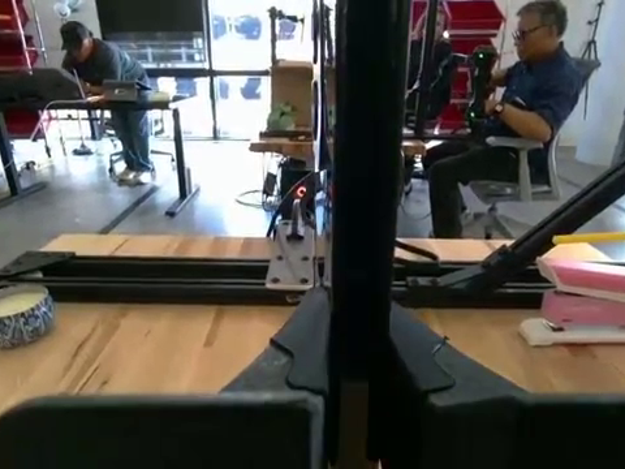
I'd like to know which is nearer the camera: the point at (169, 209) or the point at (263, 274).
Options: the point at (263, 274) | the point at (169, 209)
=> the point at (263, 274)
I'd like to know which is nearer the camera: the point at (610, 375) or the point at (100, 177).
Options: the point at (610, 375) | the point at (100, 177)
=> the point at (610, 375)
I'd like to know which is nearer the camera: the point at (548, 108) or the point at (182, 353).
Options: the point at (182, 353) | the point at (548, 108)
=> the point at (182, 353)
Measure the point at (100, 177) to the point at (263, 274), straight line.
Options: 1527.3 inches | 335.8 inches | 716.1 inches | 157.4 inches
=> 157.4 inches
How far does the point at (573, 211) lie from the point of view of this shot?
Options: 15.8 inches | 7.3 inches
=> 15.8 inches
